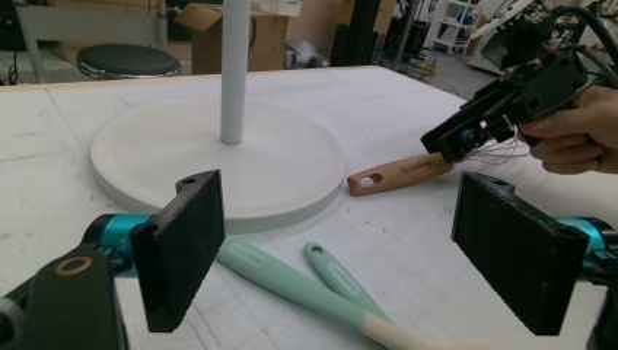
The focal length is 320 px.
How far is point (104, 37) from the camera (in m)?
1.61
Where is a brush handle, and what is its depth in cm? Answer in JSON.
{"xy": [241, 255], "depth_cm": 17.8}
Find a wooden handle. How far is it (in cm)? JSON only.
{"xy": [404, 172], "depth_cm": 27.9}
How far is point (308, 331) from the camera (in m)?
0.16
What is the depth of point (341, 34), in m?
2.67
